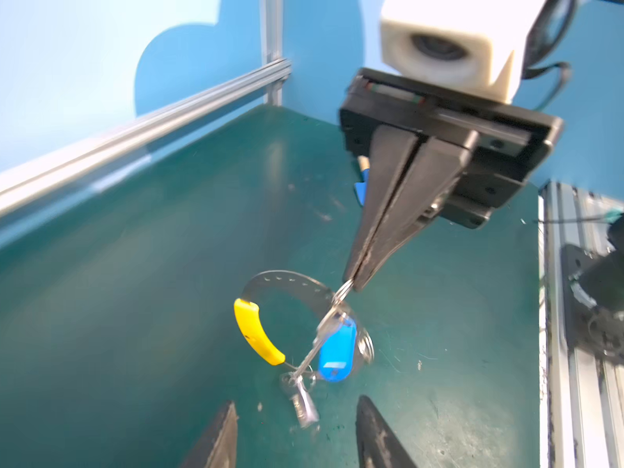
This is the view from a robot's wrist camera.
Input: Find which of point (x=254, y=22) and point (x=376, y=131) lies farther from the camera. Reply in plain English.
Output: Point (x=254, y=22) is further.
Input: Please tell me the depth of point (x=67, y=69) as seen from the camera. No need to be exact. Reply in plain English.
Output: I'd estimate 15 inches.
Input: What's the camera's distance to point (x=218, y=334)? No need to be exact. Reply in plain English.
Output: Point (x=218, y=334) sits about 12 inches away.
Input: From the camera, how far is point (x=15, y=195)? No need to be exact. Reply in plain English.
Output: That's 13 inches.
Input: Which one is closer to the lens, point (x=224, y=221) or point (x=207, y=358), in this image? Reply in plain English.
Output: Point (x=207, y=358) sits closer.
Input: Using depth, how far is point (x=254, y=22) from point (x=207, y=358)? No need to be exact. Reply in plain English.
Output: Straight line: 27 inches.
